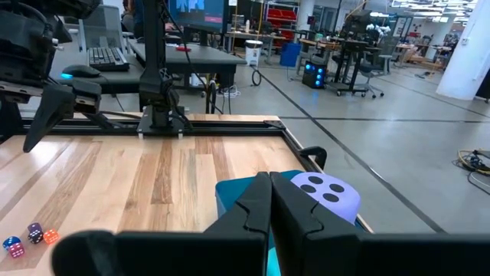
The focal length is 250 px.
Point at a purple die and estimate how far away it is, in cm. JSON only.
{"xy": [325, 188], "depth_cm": 28.9}
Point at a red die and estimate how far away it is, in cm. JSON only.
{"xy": [16, 249], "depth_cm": 34.2}
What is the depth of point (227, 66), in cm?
116.2
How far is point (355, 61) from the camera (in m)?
4.432
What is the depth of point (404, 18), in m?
5.221
